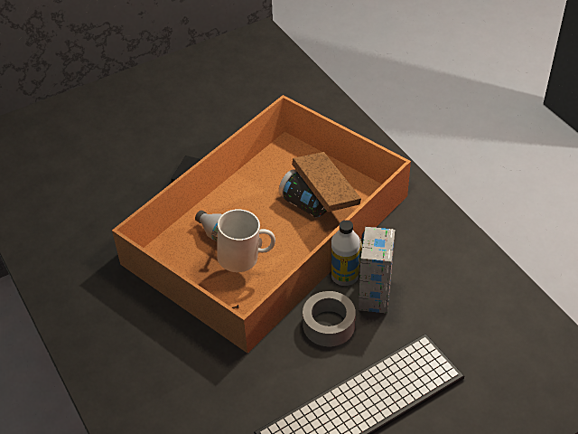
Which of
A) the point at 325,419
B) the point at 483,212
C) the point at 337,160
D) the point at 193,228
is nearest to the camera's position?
the point at 325,419

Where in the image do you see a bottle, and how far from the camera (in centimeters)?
(345, 255), 202.2 centimeters

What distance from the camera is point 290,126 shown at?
242.6 cm

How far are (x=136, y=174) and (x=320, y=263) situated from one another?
1.949ft

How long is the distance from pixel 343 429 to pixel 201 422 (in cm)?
28.9

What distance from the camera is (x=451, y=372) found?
1916 mm

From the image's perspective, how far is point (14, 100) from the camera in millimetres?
2535

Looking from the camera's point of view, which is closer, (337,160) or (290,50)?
(337,160)

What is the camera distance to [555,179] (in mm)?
3161

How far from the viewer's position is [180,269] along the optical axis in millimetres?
2143

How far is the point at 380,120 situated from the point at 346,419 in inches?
68.35

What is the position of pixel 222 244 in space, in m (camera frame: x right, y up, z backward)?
(-0.145, -0.060, -2.005)

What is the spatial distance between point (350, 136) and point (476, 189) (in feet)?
3.247

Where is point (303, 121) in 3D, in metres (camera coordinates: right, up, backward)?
(0.038, 0.246, -2.375)

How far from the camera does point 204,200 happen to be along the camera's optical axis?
2293 millimetres

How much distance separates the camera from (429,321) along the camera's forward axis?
2.026m

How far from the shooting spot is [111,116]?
2.526 metres

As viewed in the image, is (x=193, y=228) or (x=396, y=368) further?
(x=193, y=228)
